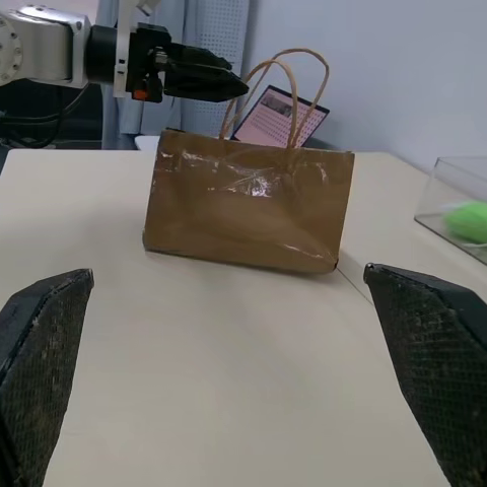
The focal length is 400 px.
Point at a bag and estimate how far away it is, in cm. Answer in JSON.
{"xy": [230, 202], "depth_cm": 41.7}
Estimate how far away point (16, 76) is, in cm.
33.5
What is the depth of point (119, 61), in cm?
34.6
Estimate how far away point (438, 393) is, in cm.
7.2
